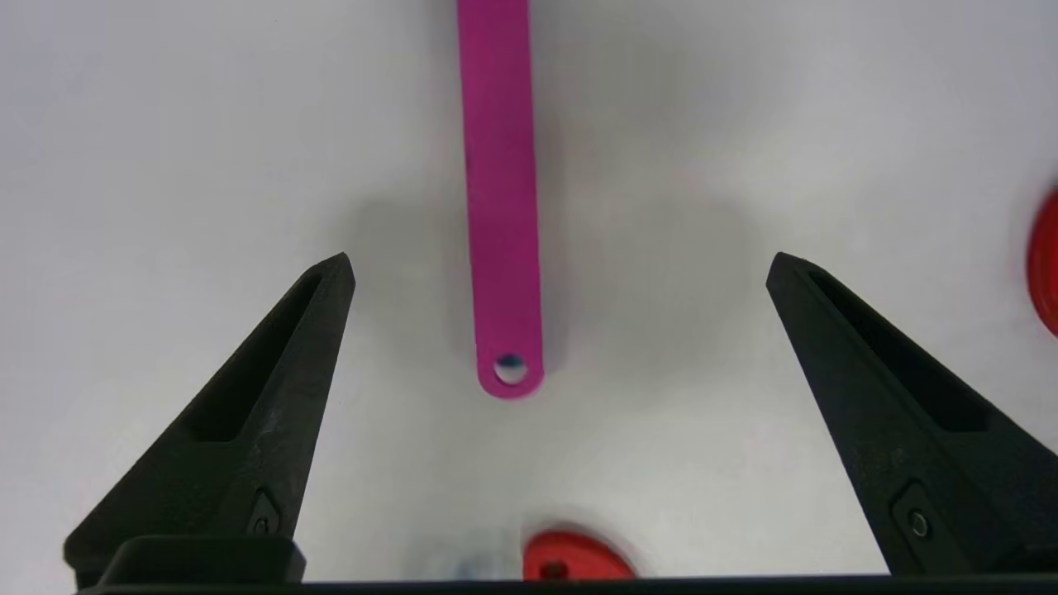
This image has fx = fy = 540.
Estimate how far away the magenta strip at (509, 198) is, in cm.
15.4
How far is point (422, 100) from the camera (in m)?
0.16
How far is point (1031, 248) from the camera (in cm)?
16.3
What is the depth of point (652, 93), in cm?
16.1
